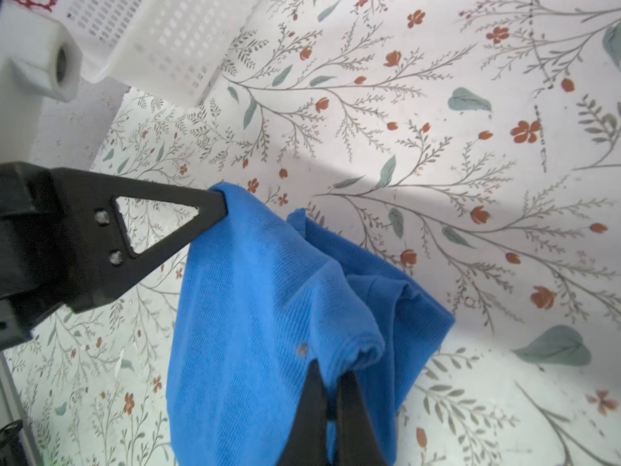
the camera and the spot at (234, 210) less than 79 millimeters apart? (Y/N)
N.
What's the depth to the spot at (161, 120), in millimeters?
Roughly 413 millimeters.
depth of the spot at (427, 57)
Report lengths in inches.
Roughly 8.3 inches.
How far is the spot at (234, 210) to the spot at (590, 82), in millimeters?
Roughly 241 millimeters.
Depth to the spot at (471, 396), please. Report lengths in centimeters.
Roughly 14.7 centimeters.
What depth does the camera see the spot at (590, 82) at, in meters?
Roughly 0.148 meters.
